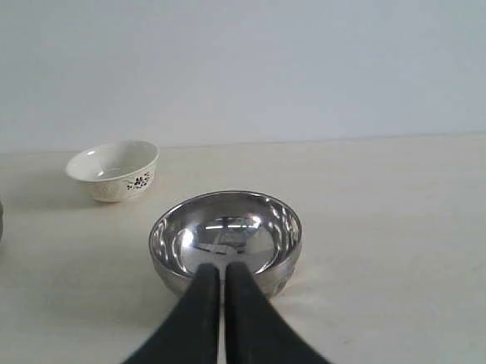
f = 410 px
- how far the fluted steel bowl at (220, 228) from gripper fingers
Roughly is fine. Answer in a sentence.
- The gap from the gripper tips to the fluted steel bowl at (220, 228) is around 29 centimetres.
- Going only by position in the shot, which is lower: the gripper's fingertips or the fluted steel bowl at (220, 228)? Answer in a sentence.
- In the shot, the gripper's fingertips appear lower than the fluted steel bowl at (220, 228).
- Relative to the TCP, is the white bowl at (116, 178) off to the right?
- no
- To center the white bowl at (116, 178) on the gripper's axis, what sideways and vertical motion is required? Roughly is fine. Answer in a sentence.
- To center the white bowl at (116, 178) on the tool axis, the gripper moves 13 centimetres left and 10 centimetres down.
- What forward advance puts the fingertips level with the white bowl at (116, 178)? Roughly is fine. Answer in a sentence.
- The forward distance from the fingertips along the tool axis to the white bowl at (116, 178) is 38 centimetres.
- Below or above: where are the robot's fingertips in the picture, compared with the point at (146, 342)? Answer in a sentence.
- The robot's fingertips appear above the point at (146, 342) in the picture.
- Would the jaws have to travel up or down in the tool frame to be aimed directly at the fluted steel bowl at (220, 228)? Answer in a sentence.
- For pointing at the fluted steel bowl at (220, 228), the required vertical shift in the gripper's own frame is down.
